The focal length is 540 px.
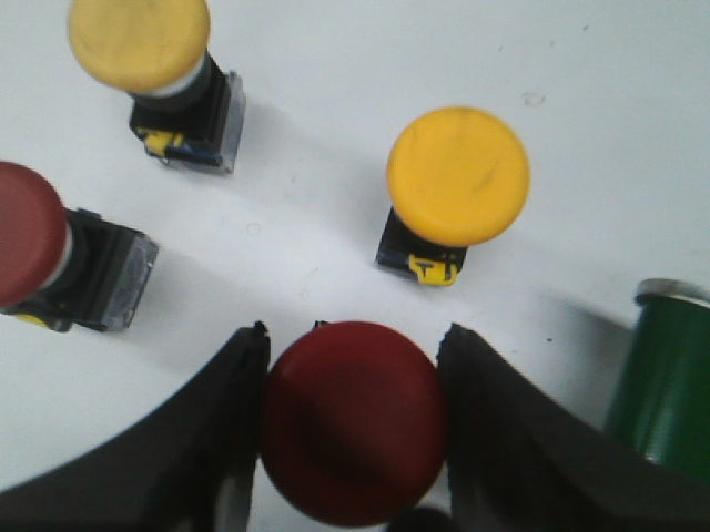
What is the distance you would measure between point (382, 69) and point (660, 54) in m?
0.121

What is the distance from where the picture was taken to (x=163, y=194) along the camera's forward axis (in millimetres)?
219

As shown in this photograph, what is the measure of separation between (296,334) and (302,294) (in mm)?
15

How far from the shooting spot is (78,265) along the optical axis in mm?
165

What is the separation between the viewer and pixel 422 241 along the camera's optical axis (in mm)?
175

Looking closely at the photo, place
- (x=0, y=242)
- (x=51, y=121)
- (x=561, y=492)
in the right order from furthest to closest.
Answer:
(x=51, y=121)
(x=0, y=242)
(x=561, y=492)

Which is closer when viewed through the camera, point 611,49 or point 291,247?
point 291,247

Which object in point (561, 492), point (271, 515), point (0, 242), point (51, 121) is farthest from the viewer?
point (51, 121)

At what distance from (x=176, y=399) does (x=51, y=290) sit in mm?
97

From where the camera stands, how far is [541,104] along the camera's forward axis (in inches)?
9.14

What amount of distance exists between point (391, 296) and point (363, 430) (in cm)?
10.7

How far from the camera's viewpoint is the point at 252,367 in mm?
109

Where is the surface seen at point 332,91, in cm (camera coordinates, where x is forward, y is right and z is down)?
(23.1, -1.0, -6.4)

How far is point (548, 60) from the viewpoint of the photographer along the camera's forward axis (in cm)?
23.6

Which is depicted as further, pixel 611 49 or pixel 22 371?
pixel 611 49

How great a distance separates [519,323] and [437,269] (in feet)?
0.177

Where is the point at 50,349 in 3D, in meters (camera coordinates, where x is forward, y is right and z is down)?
(0.206, -0.114, 0.041)

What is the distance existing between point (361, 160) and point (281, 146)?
3.3 centimetres

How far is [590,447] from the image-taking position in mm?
75

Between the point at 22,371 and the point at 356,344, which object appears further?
the point at 22,371

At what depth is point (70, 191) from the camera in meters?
0.219

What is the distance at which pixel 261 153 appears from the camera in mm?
224

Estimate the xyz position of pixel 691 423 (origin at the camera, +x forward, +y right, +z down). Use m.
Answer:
(0.138, 0.084, 0.046)
